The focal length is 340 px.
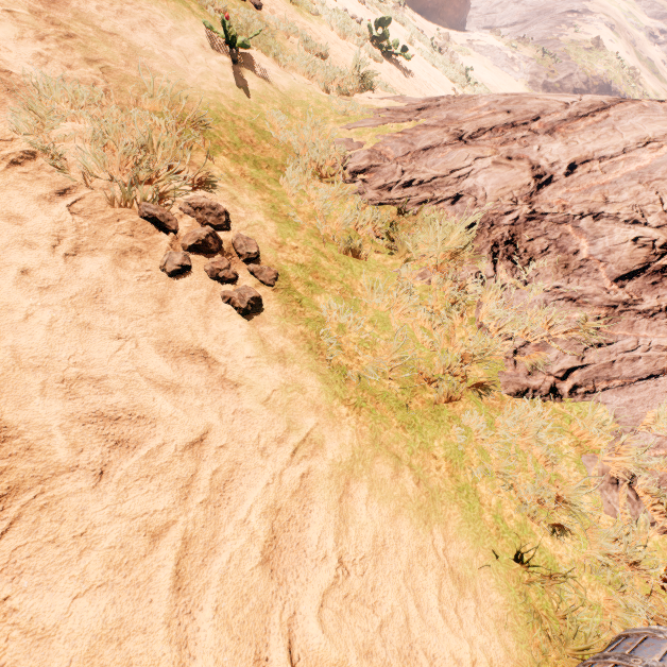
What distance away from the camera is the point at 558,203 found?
99.7 inches

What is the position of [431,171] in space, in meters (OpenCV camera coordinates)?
(0.84, -1.39, 2.92)

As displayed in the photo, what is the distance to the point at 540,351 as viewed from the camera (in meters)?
2.27

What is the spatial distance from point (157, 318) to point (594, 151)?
3.29 m

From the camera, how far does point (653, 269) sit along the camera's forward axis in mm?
2242

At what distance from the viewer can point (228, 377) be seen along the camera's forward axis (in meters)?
1.44

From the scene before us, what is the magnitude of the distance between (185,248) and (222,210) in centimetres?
34

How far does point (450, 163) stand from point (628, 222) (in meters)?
1.36

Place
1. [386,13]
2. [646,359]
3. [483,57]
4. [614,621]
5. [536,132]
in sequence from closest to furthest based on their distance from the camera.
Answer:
[614,621] < [646,359] < [536,132] < [386,13] < [483,57]

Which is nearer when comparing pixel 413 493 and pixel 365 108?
pixel 413 493

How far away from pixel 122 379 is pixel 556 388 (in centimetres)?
242

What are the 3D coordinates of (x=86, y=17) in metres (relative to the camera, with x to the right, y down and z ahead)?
(-1.82, -2.33, 2.51)

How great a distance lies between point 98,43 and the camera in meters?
2.40

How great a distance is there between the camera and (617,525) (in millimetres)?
1794

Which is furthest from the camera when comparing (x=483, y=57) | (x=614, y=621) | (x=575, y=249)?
(x=483, y=57)

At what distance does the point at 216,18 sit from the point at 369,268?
3.75 m

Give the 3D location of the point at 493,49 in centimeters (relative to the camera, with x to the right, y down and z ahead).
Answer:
(1158, -2058, 2469)

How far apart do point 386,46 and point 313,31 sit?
3.23 meters

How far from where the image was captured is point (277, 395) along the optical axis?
1483mm

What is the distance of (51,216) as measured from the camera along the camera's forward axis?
148 centimetres

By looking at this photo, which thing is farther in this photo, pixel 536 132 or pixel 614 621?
pixel 536 132

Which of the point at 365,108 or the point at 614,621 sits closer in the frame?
the point at 614,621

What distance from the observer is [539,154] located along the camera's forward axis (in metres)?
2.72
